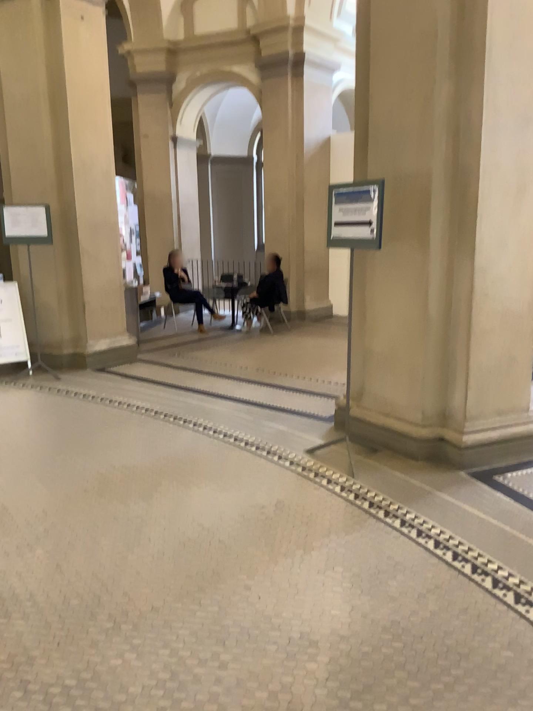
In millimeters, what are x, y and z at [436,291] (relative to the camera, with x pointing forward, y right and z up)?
(3854, 1099, 403)

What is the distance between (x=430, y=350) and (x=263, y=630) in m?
2.26

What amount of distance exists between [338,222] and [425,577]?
6.69 feet

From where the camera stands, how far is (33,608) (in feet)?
8.03

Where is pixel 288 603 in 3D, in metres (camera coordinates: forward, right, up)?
(2.46, 0.09, -1.04)

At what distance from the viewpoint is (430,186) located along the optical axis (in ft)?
12.2

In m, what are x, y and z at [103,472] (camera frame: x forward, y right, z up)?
(3.81, -1.06, -0.77)

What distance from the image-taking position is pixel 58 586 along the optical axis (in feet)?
8.50

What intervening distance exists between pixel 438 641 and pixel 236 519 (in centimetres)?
126

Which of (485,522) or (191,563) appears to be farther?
(485,522)

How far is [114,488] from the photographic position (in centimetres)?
356

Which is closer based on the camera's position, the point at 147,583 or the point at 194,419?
the point at 147,583

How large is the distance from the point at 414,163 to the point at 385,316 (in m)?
1.04

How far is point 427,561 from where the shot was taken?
9.02 ft

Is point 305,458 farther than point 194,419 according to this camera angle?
No

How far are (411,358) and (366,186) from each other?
47.1 inches

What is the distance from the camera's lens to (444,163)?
145 inches

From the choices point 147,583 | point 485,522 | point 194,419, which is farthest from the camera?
point 194,419

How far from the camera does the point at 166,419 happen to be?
483cm

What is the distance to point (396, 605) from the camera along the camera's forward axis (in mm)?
2434

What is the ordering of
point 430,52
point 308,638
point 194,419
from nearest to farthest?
point 308,638 → point 430,52 → point 194,419

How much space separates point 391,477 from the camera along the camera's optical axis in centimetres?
368

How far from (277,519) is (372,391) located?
1.55 m
